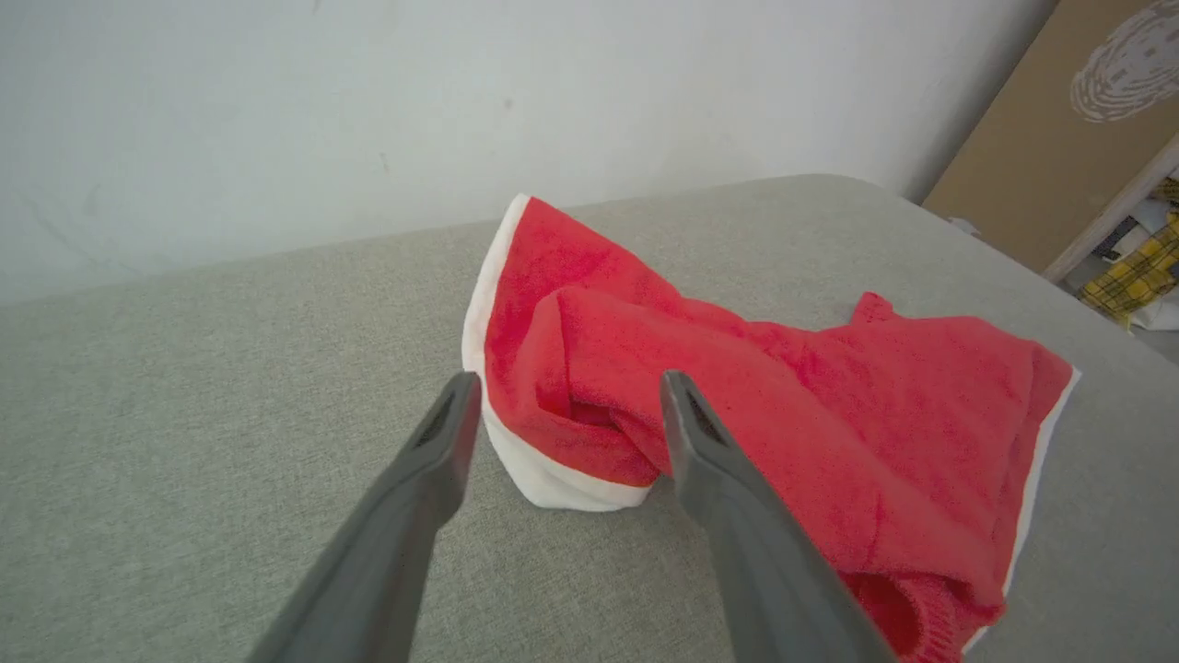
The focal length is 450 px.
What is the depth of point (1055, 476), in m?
0.240
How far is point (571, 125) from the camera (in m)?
0.482
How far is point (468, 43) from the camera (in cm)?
38.5
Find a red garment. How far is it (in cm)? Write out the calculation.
Position in the image: (890, 412)
Opposite edges: (463, 338), (1029, 516)
Size in pixels = sqrt((1029 - 463)**2 + (516 - 338)**2) = 593 px
Physical size ~ 28.7 cm
Distance from the camera = focal length * physical size / size in pixels = 450 * 28.7 / 593 = 21.8 cm
